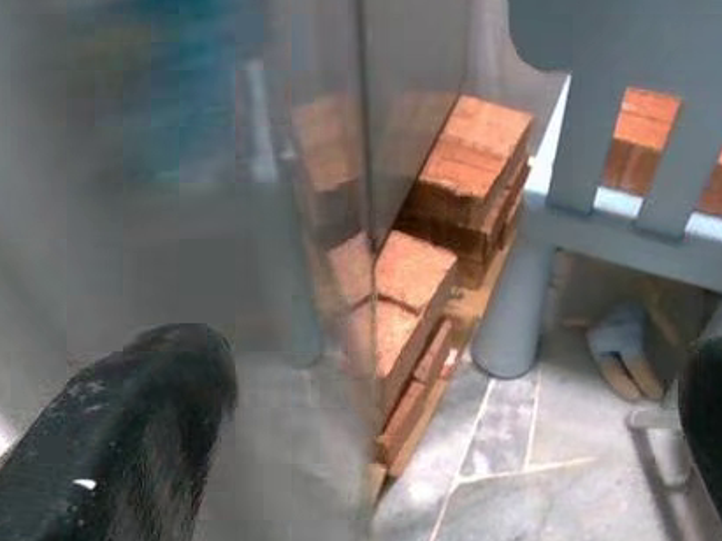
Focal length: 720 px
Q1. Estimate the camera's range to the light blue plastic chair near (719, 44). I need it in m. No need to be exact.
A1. Somewhere near 0.52 m.

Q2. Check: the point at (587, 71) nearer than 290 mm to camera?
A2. Nope

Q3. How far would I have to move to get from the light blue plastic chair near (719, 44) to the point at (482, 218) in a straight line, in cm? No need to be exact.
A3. ~43 cm

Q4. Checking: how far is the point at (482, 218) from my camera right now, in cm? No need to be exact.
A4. Roughly 92 cm.

